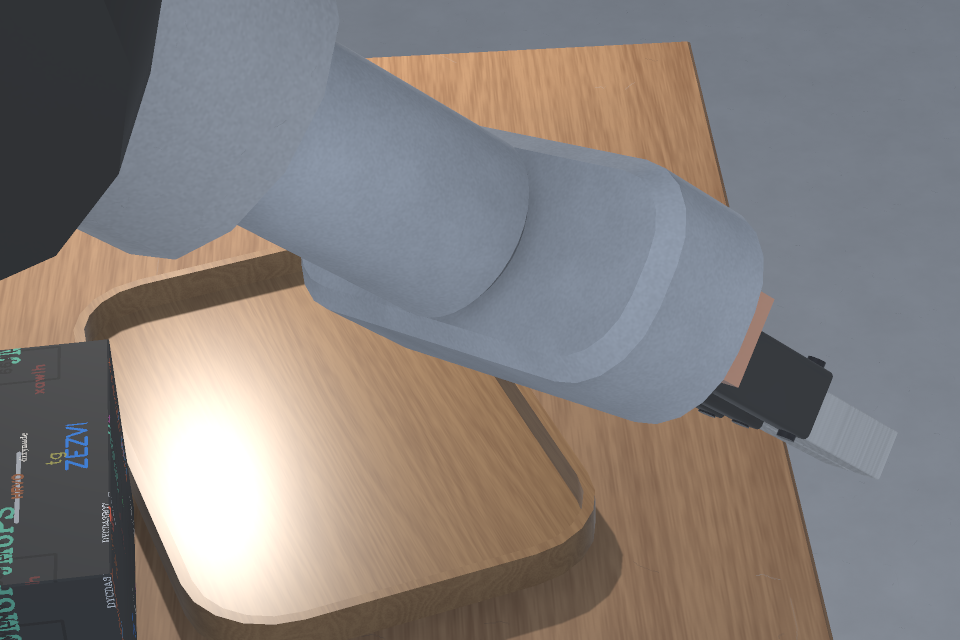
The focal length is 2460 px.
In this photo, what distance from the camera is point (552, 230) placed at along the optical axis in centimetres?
51.4

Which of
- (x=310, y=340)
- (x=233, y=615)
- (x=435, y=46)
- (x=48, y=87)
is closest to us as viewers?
(x=48, y=87)

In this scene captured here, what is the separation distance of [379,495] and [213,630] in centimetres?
11.7

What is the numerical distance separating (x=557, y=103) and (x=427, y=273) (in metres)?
0.940

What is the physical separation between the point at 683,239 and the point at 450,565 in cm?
62.8

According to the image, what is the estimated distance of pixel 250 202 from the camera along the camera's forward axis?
461mm

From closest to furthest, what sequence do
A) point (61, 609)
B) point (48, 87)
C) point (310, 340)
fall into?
point (48, 87), point (61, 609), point (310, 340)

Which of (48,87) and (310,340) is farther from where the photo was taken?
(310,340)

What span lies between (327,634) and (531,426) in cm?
16.8

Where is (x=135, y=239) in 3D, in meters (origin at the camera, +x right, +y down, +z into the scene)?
(-0.065, -0.015, 0.467)

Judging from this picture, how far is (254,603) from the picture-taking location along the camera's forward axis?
108.8cm

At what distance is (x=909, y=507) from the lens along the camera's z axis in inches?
81.59

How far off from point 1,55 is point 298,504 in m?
0.757

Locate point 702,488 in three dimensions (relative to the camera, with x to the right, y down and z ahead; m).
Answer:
(0.104, 0.078, 1.148)

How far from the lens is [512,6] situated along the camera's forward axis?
2816mm

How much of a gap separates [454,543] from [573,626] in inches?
2.95

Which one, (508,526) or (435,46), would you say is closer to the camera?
(508,526)

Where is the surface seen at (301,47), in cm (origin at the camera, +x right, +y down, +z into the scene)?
(-3.3, -5.0, 45.7)

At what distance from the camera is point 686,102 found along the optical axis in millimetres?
1435

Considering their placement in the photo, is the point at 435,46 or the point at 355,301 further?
the point at 435,46

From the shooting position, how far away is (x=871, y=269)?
236.1 centimetres

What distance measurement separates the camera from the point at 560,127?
141.7cm

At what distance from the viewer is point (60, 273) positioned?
1.311m
